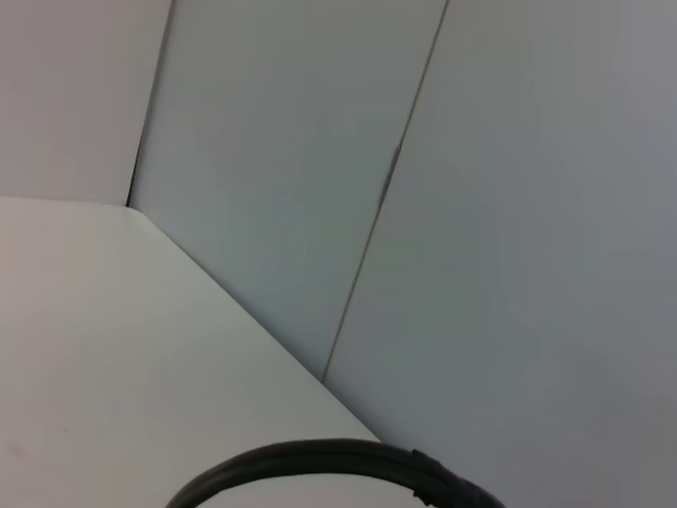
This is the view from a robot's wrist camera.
How far does pixel x=422, y=422 lie from the point of view of this shot? (in centimetres) A rough figure will do.
46 centimeters
How far does the pale panelled wall at x=423, y=212 lie from the point of view of this shot? (in centimetres) A rough figure will do.
45 centimeters
How far does pixel x=77, y=167 lie from the point of view of this shot? (in centimetres) A rough figure will do.
72 centimeters
How far does pixel x=361, y=57 lie from the point of view of this shot? (in centimetres) A rough figure will do.
50 centimeters
